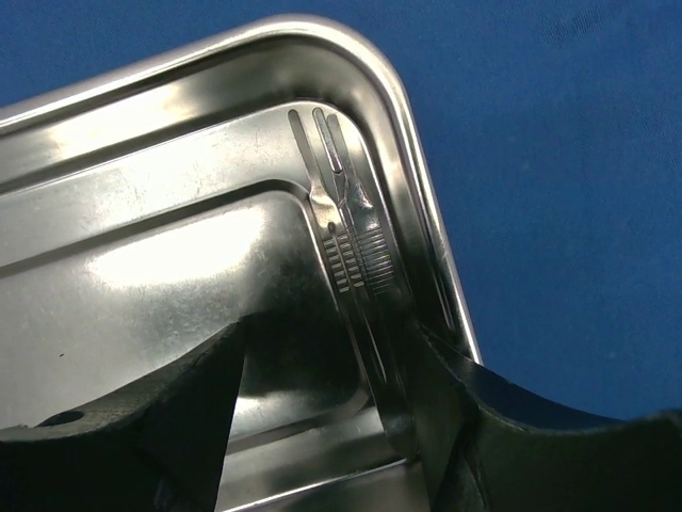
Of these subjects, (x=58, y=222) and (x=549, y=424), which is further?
(x=58, y=222)

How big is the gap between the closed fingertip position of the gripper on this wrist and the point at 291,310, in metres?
0.01

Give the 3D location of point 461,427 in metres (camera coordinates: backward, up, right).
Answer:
(-0.081, -0.033, 0.022)

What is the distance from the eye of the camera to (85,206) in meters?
0.14

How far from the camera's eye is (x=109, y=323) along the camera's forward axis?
0.499 ft

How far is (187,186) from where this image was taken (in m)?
0.14

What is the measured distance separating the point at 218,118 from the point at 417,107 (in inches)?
2.67

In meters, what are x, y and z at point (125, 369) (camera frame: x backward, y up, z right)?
(-0.154, -0.041, -0.083)

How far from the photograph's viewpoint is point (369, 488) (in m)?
0.16

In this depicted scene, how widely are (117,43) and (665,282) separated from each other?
0.21 metres

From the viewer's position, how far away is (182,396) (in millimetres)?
90

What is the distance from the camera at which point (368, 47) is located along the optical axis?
4.88 inches

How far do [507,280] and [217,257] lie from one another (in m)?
0.11

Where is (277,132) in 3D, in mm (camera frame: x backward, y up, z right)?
(-140, 43, -24)

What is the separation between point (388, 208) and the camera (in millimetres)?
141

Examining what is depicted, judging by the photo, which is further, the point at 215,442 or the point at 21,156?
the point at 21,156

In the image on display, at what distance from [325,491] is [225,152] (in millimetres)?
131

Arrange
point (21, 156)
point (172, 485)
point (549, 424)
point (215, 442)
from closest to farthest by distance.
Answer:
point (549, 424) → point (172, 485) → point (215, 442) → point (21, 156)

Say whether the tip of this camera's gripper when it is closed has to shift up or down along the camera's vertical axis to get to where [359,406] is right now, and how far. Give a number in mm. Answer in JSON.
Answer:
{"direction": "down", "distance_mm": 31}

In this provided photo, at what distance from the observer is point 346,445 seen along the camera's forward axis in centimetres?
15.7

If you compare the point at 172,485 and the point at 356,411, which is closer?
the point at 172,485

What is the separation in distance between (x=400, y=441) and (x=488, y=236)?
83 millimetres

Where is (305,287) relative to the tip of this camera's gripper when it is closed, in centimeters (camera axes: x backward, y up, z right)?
(-0.1, 1.4, -0.7)

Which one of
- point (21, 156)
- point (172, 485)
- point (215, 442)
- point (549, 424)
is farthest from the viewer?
point (21, 156)

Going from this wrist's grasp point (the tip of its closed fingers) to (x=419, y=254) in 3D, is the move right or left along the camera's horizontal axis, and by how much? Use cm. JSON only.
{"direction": "right", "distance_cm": 3.2}

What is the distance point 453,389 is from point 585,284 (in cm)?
9.5

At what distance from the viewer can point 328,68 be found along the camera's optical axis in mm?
130
